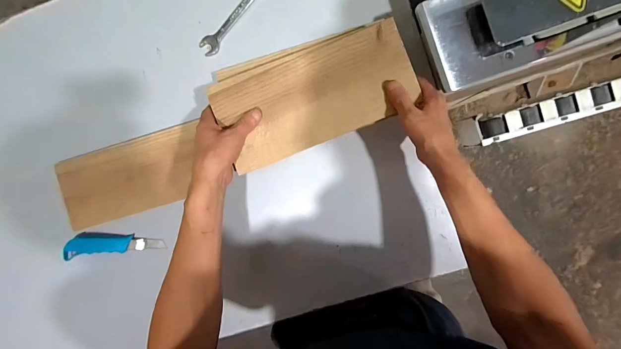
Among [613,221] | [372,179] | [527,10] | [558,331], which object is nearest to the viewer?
[558,331]

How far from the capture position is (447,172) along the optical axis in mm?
388

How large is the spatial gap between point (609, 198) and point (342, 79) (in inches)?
66.07

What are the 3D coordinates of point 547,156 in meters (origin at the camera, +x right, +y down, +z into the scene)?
(1.111, -0.085, 1.386)

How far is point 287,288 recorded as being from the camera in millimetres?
553

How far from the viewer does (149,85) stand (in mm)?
554

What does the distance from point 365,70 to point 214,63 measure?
0.28 metres

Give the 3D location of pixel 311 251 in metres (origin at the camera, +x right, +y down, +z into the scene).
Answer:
(0.001, 0.142, 0.548)

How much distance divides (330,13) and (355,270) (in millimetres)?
469

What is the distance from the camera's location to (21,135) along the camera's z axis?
641mm

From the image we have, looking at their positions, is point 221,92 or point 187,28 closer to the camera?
point 221,92

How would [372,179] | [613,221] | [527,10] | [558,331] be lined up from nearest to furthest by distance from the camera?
[558,331], [527,10], [372,179], [613,221]

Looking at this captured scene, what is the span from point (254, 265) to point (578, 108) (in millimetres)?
570

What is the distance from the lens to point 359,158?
20.68 inches

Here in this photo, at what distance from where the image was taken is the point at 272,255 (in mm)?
555

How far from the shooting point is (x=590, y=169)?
1384mm

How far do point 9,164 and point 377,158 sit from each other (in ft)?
2.60

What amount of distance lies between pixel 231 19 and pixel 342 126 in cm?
29.0

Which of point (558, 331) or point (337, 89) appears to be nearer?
point (558, 331)

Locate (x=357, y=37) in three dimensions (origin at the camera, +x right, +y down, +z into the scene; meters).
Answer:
(0.069, -0.203, 0.437)

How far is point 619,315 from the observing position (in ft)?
4.78

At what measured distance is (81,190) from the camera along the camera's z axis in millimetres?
551
